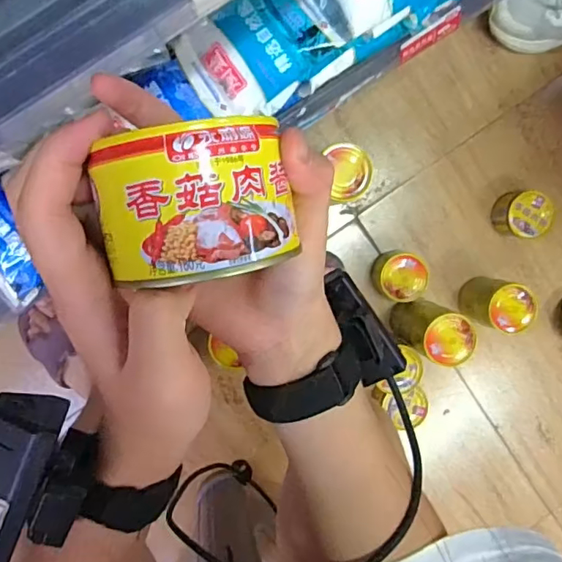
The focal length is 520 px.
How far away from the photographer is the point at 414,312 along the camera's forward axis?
0.758m

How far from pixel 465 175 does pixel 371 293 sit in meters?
0.233

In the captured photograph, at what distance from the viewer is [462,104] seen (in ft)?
2.609

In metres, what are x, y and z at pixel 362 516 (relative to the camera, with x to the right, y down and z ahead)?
(0.045, 0.129, 0.286)

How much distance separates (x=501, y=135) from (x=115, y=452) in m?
0.785

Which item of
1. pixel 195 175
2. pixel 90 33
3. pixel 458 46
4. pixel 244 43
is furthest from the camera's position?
pixel 458 46

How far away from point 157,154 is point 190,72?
411mm

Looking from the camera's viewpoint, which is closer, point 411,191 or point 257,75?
point 257,75

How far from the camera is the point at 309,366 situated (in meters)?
0.262

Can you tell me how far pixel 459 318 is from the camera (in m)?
0.671

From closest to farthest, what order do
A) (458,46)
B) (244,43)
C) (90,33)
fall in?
(90,33) → (244,43) → (458,46)

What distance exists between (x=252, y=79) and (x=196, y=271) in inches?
16.71

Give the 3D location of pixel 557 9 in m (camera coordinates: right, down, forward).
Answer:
(0.390, -0.382, 0.737)

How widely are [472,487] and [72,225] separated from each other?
85.7 centimetres

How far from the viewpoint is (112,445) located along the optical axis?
22.2 cm

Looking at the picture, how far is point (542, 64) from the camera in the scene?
80.9 centimetres

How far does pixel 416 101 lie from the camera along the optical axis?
0.786 m

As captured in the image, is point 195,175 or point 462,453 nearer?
point 195,175

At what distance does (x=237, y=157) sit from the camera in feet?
0.555

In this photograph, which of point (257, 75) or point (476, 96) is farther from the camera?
point (476, 96)

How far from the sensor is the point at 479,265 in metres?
0.829

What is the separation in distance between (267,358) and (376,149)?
0.601 meters

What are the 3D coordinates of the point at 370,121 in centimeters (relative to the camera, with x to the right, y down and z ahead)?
(13.4, -23.8, 78.2)
